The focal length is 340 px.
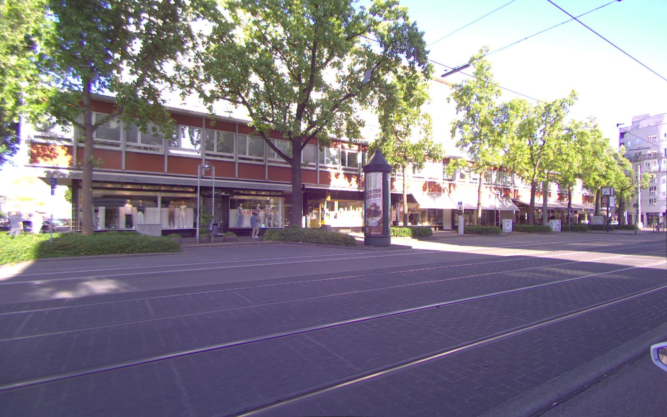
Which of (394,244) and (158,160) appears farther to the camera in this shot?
(158,160)

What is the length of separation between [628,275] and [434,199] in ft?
89.3

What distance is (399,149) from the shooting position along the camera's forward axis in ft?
98.4

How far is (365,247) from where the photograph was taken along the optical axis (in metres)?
17.6

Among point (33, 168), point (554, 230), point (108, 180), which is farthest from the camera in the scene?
point (554, 230)

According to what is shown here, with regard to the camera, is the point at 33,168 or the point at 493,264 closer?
the point at 493,264

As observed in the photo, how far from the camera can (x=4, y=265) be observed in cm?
1062

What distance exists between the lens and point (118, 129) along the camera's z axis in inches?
790

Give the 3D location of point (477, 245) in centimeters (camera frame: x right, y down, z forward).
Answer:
(794, 185, 1914)

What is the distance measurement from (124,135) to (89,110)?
464cm

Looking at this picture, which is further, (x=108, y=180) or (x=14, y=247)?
(x=108, y=180)

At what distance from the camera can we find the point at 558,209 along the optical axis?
55.8 metres

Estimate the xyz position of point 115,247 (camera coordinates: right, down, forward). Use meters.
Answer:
(-8.94, 1.44, 13.86)

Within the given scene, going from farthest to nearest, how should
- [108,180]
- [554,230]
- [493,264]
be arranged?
[554,230], [108,180], [493,264]

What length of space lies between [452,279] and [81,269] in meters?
10.2

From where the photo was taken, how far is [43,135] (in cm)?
2123

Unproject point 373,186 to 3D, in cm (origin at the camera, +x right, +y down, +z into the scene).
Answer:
(212, -134, 1915)

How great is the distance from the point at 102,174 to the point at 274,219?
15.1 m

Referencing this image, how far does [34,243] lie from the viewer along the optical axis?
12435mm

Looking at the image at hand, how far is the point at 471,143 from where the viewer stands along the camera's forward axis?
1333 inches

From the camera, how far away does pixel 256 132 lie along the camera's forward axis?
25.0 meters

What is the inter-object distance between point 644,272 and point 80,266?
16312 mm

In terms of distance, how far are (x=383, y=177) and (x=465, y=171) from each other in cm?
2384
